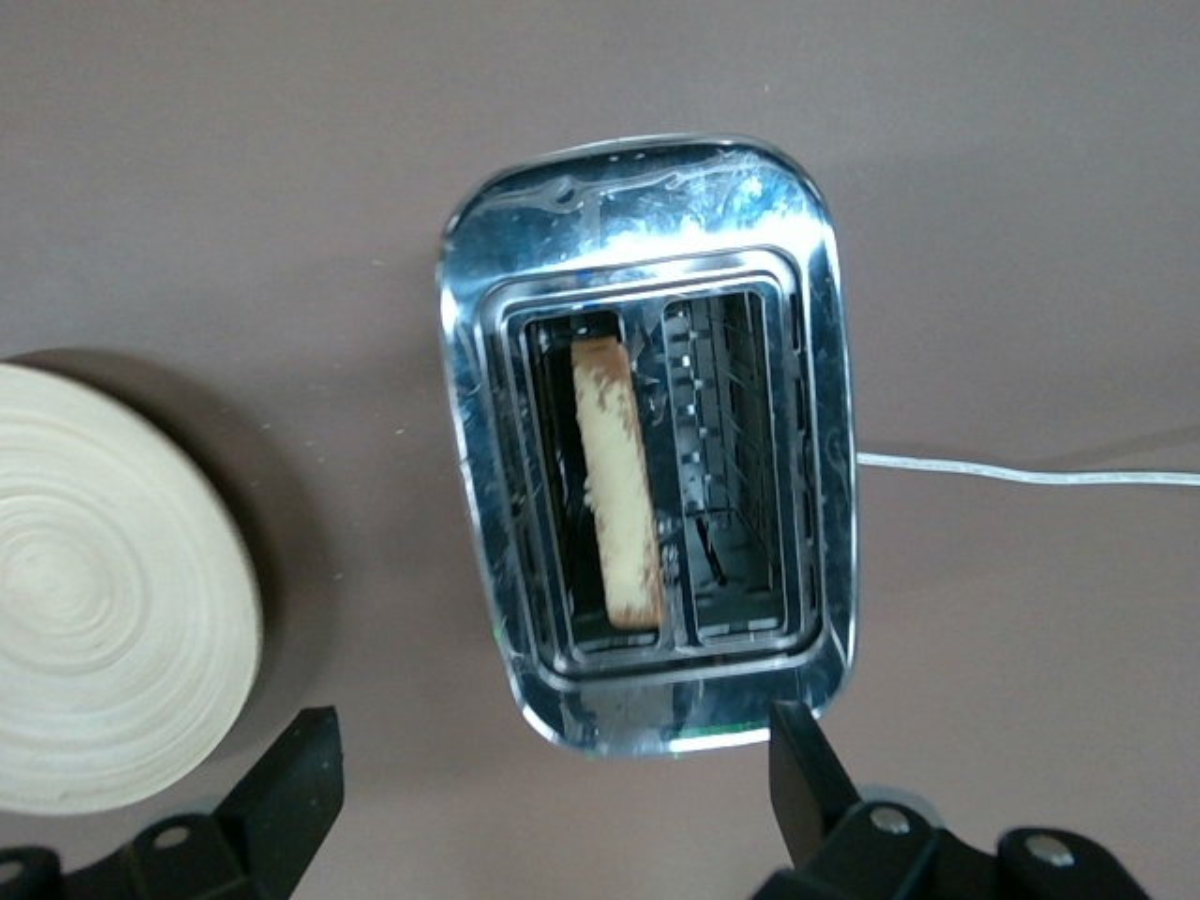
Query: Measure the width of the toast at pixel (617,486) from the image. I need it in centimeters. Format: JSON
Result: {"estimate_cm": 2.1}
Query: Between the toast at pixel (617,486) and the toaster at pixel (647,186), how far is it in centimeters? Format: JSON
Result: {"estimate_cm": 10.6}
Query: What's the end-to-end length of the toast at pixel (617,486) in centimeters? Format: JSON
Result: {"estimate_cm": 10.7}
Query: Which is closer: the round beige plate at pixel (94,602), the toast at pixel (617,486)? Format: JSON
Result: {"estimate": "toast"}
